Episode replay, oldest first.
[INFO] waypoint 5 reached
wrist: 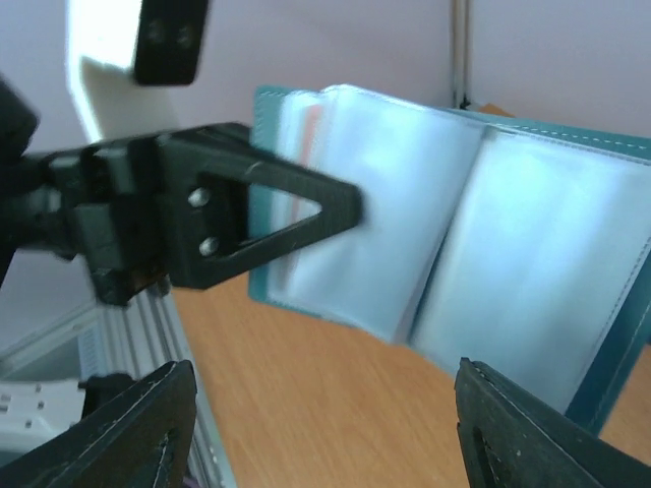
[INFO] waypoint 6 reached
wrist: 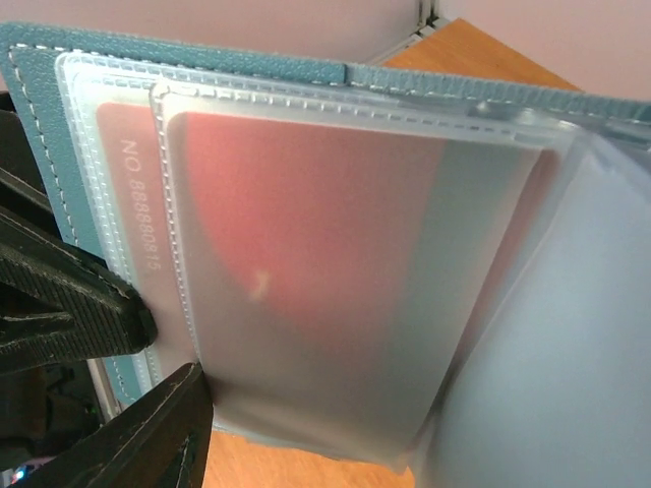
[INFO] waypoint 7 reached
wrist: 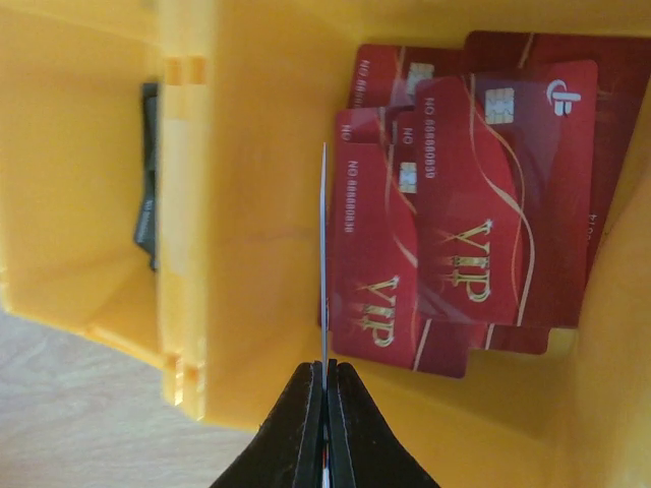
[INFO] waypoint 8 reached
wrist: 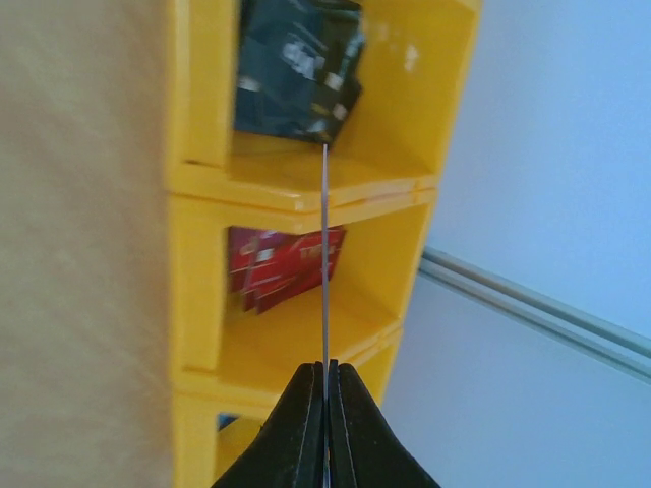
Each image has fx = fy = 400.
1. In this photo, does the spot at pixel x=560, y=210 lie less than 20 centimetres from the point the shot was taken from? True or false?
False
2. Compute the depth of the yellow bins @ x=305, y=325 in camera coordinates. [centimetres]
29.5
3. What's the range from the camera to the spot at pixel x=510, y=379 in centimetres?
40.7
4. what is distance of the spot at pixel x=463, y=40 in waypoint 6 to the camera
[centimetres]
64.4
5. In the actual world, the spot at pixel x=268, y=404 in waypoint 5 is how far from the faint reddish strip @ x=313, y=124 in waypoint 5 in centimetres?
45.9
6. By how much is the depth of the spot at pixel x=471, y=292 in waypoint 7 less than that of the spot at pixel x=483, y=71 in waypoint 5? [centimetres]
60.8
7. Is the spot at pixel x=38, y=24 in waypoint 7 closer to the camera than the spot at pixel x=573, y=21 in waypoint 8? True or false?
True
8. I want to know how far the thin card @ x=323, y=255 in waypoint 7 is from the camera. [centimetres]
16.5
